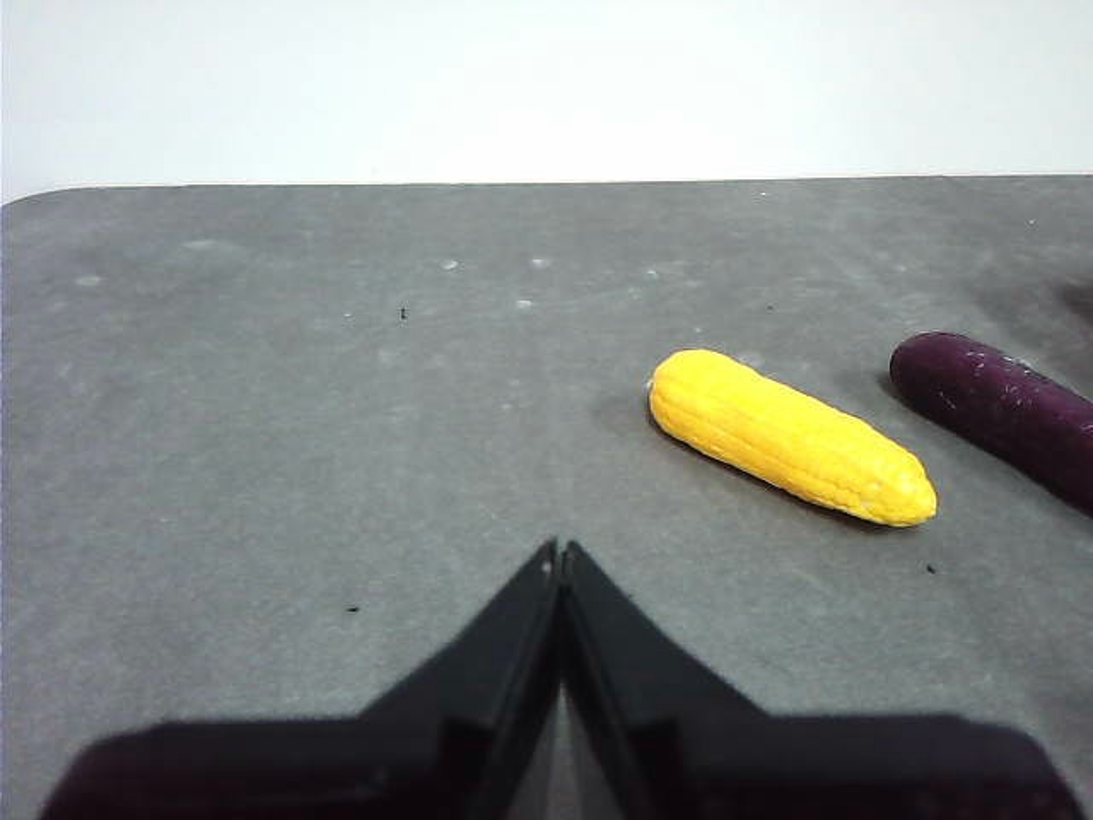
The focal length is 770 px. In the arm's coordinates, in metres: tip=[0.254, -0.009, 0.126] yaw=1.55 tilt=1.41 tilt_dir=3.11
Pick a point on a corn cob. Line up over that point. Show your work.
Corn cob: at (789, 436)
Going straight down, the gripper lands: below the picture
Offset right in the picture ≈ 0.098 m
Offset up in the picture ≈ 0.173 m
Picture right, in the arm's axes = (cos(yaw), sin(yaw)) = (cos(1.55), sin(1.55)) = (0.021, 1.000)
Picture up, in the arm's axes = (-sin(yaw), cos(yaw)) = (-1.000, 0.021)
Move = offset right × picture right + offset up × picture up = 0.098 × (0.021, 1.000) + 0.173 × (-1.000, 0.021) = (-0.171, 0.102) m
New position = tip + move = (0.254, -0.009) + (-0.171, 0.102) = (0.083, 0.093) m
Distance to move = √((-0.171)² + 0.102²) = 0.199 m
Lined up before the move (within 0.02 m)? 0.199 ≥ 0.02, so no
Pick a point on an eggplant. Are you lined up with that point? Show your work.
Eggplant: at (999, 409)
Going straight down, the gripper lands: below the picture
Offset right in the picture ≈ 0.206 m
Offset up in the picture ≈ 0.208 m
Picture right, in the arm's axes = (cos(yaw), sin(yaw)) = (cos(1.55), sin(1.55)) = (0.021, 1.000)
Picture up, in the arm's axes = (-sin(yaw), cos(yaw)) = (-1.000, 0.021)
Move = offset right × picture right + offset up × picture up = 0.206 × (0.021, 1.000) + 0.208 × (-1.000, 0.021) = (-0.204, 0.210) m
New position = tip + move = (0.254, -0.009) + (-0.204, 0.210) = (0.050, 0.201) m
Distance to move = √((-0.204)² + 0.210²) = 0.293 m
Lined up (within 0.02 m)? 0.293 ≥ 0.02, so no
